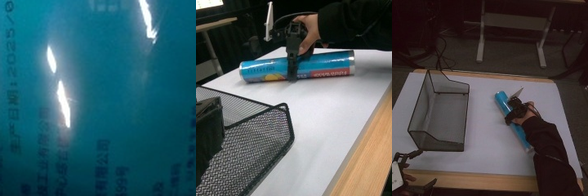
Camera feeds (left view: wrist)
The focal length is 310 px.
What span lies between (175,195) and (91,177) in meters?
0.02

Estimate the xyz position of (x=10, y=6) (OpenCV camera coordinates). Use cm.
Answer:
(-1.6, -1.7, 5.3)

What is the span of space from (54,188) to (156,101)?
0.080 feet

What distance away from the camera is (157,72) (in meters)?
0.05

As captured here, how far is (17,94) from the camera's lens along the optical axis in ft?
0.18

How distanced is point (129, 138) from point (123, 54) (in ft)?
0.05

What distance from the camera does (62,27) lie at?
0.170 ft

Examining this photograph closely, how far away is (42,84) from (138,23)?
0.02 meters

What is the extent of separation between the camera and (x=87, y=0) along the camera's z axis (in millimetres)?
50

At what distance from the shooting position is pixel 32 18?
0.173 feet

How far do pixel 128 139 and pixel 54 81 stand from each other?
16mm

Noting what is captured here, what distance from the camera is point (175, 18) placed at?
0.05 metres

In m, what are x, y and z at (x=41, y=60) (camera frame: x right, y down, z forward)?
(-0.010, -0.007, 0.053)

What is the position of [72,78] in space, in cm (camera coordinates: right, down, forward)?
(-0.5, -0.3, 5.3)

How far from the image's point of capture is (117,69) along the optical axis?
5.2 centimetres

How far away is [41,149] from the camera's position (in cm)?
5.5

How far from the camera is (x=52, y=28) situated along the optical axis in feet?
0.17
